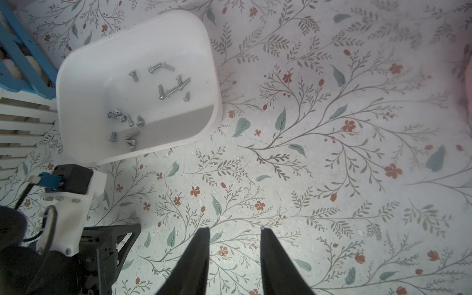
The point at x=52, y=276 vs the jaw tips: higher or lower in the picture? Lower
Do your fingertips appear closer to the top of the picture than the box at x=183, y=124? No
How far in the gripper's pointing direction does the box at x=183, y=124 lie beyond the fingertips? 19.6 cm
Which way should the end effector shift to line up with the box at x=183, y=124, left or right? Left
